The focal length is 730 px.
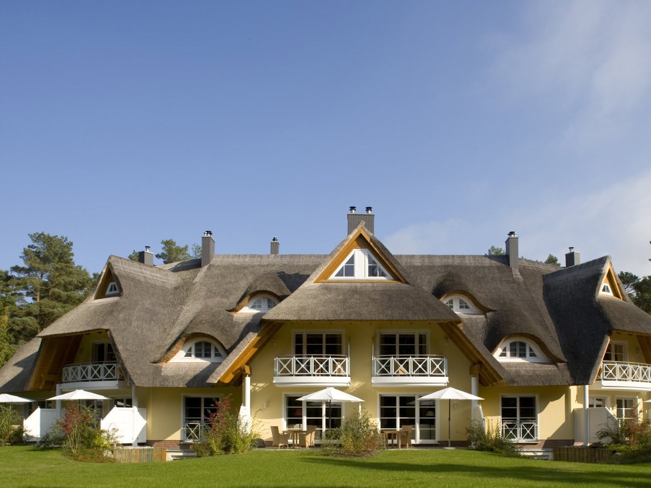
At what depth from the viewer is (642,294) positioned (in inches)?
1609

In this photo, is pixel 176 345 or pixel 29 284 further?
pixel 29 284

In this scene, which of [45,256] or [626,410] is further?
[45,256]

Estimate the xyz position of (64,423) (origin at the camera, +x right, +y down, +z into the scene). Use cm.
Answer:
(-775, 534, 2228)

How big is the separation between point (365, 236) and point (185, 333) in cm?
705

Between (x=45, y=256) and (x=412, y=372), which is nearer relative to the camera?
(x=412, y=372)

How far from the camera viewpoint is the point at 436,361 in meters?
24.6

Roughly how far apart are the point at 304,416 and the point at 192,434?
3668mm

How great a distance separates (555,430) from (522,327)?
12.7ft

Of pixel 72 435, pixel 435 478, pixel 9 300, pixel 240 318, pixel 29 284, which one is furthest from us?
pixel 29 284

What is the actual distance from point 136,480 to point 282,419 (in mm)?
10255

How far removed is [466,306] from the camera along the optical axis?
1076 inches

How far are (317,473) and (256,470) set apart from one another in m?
1.61

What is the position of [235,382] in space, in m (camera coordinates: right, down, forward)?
(-3.04, 4.72, 25.14)

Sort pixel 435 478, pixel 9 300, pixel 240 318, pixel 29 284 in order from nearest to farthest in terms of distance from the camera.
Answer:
pixel 435 478 → pixel 240 318 → pixel 9 300 → pixel 29 284

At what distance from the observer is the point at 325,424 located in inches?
977

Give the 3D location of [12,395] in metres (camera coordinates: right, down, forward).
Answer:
(-11.78, 5.72, 28.30)

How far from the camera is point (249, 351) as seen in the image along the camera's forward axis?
79.3 feet

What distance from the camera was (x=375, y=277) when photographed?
2585cm

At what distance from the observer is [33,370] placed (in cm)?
2713

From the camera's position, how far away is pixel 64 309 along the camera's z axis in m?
46.4

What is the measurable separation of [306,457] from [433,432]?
6.78 m

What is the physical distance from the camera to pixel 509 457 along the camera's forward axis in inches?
809
